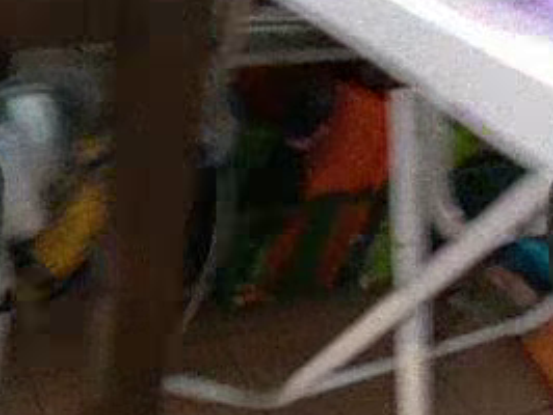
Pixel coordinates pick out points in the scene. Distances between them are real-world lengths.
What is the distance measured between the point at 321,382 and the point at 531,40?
0.59 meters

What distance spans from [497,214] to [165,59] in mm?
282

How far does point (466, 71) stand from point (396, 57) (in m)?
0.05

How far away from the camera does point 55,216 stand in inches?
38.86

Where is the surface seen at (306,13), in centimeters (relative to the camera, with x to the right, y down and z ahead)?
(1.8, -11.7, 50.4)

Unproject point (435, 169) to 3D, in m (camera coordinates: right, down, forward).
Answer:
(0.148, -0.037, 0.806)

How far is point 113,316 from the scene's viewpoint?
712 millimetres

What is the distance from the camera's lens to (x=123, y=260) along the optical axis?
0.67 m

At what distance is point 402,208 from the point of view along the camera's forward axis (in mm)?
791

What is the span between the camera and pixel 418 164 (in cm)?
77.4

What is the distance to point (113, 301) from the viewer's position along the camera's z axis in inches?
27.68

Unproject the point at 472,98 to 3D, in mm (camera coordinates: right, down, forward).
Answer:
(91, -51, 399)

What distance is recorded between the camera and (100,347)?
747 mm

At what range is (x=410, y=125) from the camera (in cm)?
76.6

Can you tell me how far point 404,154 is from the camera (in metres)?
0.78
